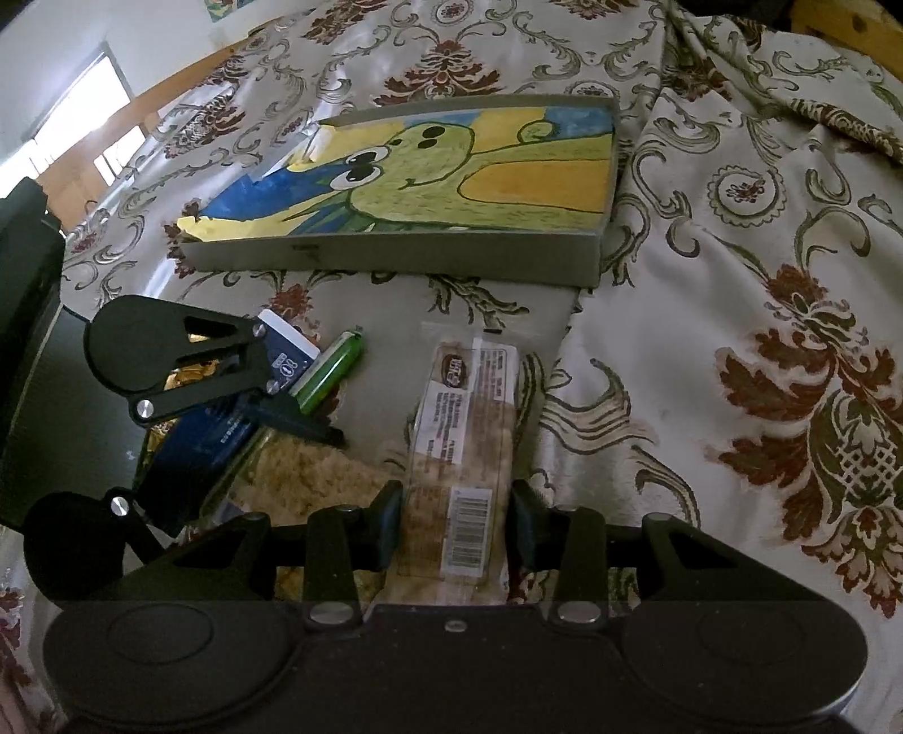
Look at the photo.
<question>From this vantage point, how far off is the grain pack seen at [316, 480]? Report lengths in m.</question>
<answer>0.18 metres</answer>
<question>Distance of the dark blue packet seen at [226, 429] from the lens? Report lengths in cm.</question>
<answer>20 centimetres</answer>
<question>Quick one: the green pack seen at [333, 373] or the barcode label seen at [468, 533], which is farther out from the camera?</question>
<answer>the green pack</answer>
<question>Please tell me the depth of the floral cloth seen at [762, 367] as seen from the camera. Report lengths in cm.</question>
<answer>16 centimetres</answer>
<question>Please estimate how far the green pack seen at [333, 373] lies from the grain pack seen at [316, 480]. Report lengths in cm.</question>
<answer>7 centimetres</answer>
